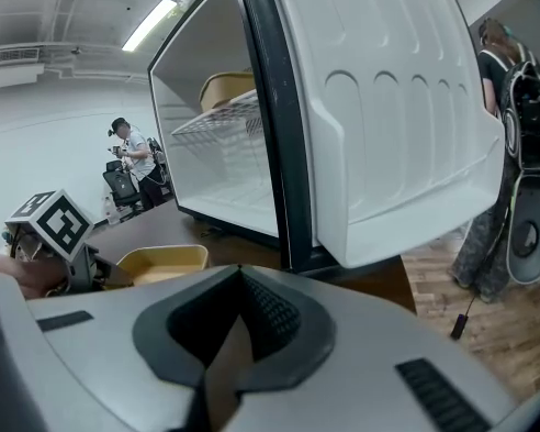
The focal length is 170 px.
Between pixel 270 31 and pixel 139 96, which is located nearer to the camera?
pixel 270 31

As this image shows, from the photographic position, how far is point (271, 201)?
368 mm

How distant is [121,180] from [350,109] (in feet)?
10.630

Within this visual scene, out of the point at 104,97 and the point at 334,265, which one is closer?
the point at 334,265

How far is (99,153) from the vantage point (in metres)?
1.923

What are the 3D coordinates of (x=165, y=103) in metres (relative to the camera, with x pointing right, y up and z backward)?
(-0.294, 0.312, -0.343)

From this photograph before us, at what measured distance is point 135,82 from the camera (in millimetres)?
2059

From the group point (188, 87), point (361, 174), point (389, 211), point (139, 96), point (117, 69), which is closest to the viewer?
point (361, 174)

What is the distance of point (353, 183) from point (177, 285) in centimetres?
18.6

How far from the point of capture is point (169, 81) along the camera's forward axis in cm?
32.7

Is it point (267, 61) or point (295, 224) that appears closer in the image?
point (267, 61)

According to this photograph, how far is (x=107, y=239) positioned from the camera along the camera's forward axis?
0.385 metres

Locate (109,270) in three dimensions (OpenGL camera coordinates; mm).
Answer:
(-214, -87, -166)

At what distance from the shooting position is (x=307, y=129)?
5.37 inches

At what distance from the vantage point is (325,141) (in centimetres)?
12.4

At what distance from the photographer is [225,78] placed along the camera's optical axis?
20.7cm

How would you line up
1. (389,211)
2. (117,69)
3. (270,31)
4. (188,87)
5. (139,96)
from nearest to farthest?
(270,31) → (389,211) → (188,87) → (117,69) → (139,96)

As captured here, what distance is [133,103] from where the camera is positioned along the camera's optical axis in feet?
7.205

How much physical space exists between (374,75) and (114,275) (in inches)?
16.25

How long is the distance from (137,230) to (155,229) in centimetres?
7.4

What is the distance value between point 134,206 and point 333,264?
10.630 ft

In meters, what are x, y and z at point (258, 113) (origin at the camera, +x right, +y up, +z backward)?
(-0.025, 0.280, -0.402)
